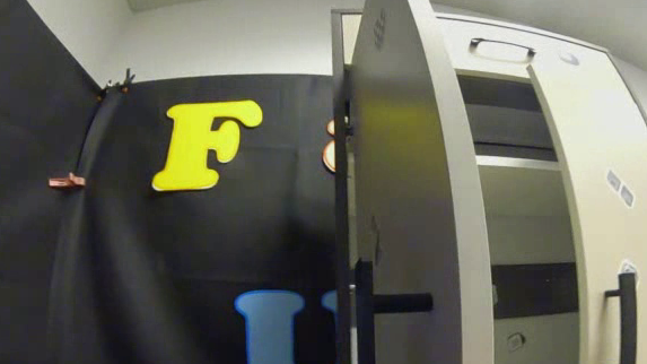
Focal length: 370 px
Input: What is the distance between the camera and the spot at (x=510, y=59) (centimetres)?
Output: around 50.5 cm
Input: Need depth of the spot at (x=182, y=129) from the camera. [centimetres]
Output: around 96.6 cm
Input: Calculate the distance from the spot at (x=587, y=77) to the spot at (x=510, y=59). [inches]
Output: around 6.0 in
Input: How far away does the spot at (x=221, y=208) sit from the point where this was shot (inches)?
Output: around 34.3 in
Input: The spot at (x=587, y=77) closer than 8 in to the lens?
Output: no
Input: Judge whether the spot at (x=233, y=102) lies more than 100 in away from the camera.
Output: no
